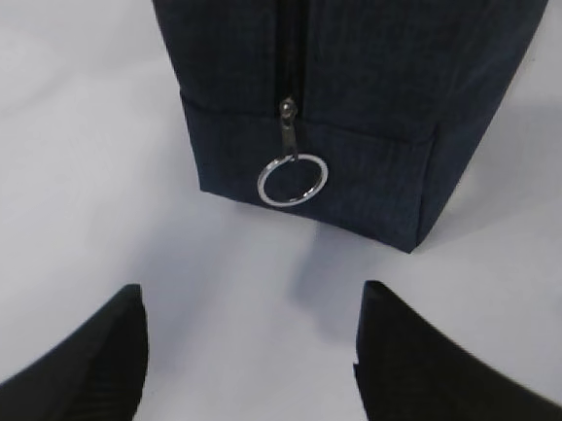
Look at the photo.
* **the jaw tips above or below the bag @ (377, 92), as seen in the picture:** Below
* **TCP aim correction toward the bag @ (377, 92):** Right: 0.043 metres / up: 0.046 metres
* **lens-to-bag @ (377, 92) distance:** 0.153 metres
